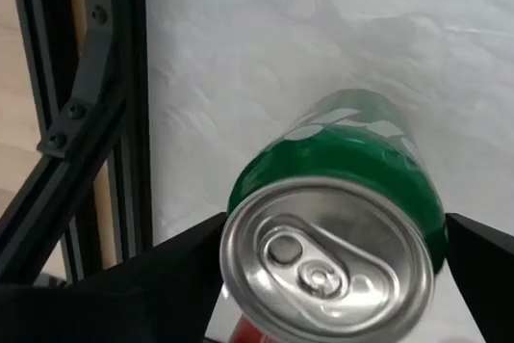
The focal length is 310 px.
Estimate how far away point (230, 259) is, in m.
0.09
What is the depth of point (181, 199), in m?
0.24
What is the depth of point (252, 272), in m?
0.09
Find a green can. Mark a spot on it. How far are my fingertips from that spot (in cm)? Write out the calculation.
Where the fingertips would meet: at (327, 227), depth ≈ 11.0 cm
Green can: at (346, 154), depth ≈ 8.1 cm
Forward = object depth − fingertip depth = 8.1 − 11.0 = -2.9 cm
Right of the fingertips ≈ 0.2 cm
Down from the fingertips ≈ -2.4 cm
Straight-line distance = √(forward² + right² + down²) = √((-2.9)² + 0.2² + (-2.4)²) = 3.8 cm
